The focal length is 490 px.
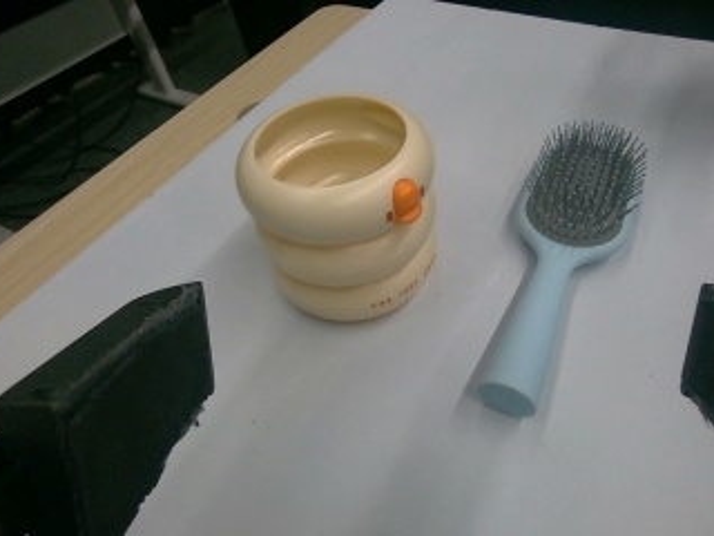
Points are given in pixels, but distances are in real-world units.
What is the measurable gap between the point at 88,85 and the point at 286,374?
213.3cm

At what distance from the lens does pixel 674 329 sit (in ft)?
0.854

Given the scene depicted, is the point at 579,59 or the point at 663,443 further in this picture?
the point at 579,59

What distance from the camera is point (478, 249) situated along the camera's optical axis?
31.8 cm

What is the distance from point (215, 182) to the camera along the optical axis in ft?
1.310

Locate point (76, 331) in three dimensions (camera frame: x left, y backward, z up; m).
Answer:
(0.174, -0.320, -0.040)

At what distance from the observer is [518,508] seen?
0.216m

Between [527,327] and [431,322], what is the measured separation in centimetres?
6.0

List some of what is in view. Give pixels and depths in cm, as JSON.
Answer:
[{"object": "cup", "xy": [338, 219], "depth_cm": 22.6}, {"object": "light-blue hairbrush", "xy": [565, 257], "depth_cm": 27.8}]

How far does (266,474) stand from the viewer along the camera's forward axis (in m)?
0.244

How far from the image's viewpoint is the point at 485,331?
278mm

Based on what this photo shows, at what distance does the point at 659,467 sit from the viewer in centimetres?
21.7

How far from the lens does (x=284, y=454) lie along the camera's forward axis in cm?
24.9

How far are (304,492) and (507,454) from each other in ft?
0.329

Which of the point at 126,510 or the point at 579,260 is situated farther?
the point at 579,260

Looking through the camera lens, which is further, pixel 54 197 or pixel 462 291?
pixel 54 197

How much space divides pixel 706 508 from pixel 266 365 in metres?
0.230

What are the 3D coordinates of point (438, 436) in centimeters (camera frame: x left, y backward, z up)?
(-4.2, -24.3, -8.6)
